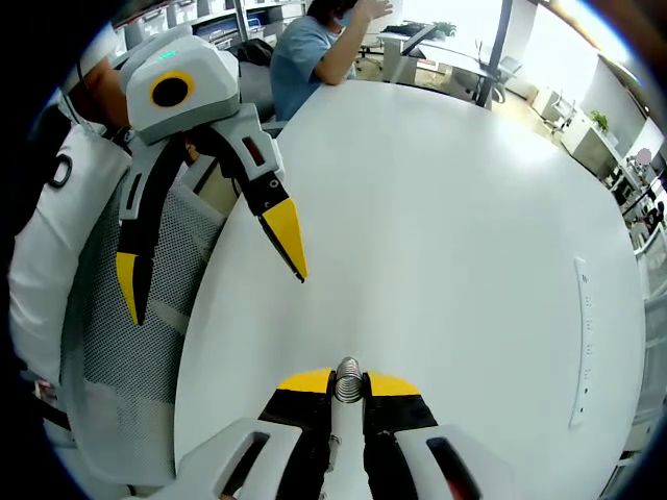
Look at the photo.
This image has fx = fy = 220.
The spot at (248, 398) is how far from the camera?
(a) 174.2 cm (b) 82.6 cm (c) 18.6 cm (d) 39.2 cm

(c) 18.6 cm

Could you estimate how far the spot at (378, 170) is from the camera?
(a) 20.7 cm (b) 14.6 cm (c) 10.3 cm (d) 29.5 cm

(d) 29.5 cm

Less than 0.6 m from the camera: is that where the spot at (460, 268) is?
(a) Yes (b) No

(a) Yes

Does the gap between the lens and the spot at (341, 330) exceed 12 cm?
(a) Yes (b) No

(a) Yes

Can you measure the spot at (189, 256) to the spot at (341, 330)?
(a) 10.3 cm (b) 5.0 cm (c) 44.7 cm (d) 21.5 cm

(d) 21.5 cm

